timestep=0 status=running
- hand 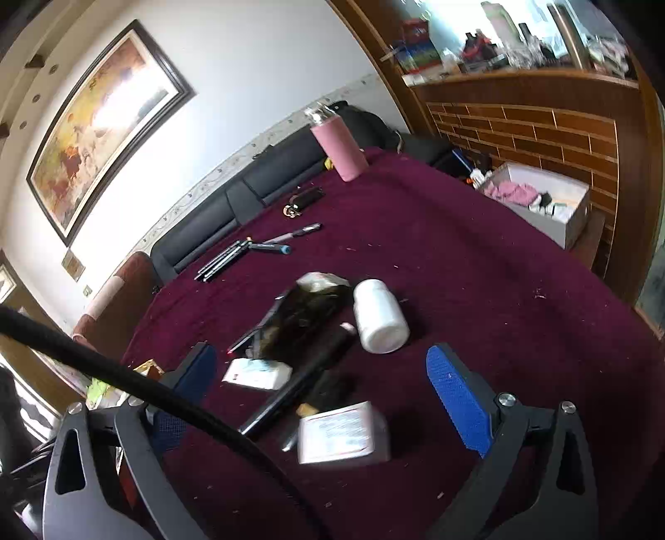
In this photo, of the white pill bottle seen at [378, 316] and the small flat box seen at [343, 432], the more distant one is the white pill bottle.
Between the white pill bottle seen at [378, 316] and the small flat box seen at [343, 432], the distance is 8.7cm.
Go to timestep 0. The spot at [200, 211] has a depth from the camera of 150.5cm.
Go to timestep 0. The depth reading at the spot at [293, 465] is 15.4cm.
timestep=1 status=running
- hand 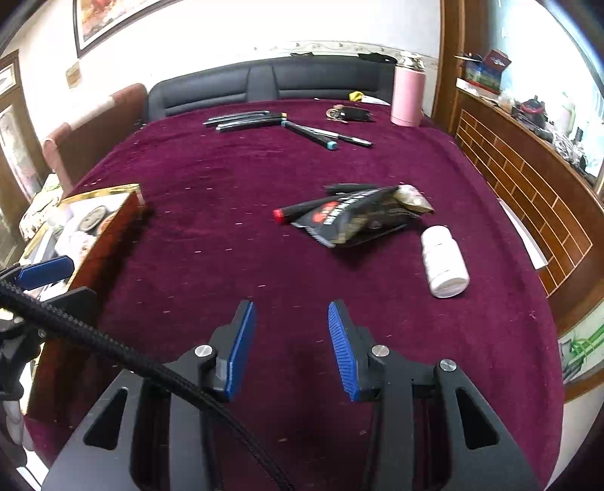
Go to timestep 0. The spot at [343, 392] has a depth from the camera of 18.3cm.
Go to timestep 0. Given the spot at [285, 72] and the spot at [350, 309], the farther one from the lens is the spot at [285, 72].
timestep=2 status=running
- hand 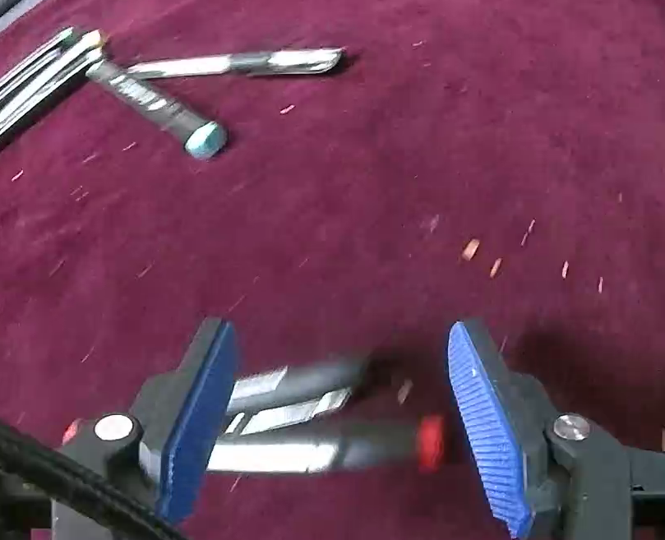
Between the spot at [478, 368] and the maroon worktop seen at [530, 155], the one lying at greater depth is the maroon worktop seen at [530, 155].
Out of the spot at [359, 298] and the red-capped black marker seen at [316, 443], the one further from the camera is the spot at [359, 298].
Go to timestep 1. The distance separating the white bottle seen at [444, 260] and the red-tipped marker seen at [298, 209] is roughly 14.7cm.
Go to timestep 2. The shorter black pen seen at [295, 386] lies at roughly 15.9cm from the camera.
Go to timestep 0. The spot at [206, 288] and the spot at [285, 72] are 152.1cm apart.
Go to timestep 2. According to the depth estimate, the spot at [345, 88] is 21.8cm from the camera.
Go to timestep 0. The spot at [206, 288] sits 53.2cm from the camera.
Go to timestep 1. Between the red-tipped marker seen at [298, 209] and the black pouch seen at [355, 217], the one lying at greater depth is the red-tipped marker.
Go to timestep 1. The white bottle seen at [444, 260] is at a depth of 15.7cm.
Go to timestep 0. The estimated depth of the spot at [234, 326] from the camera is 35.1cm.
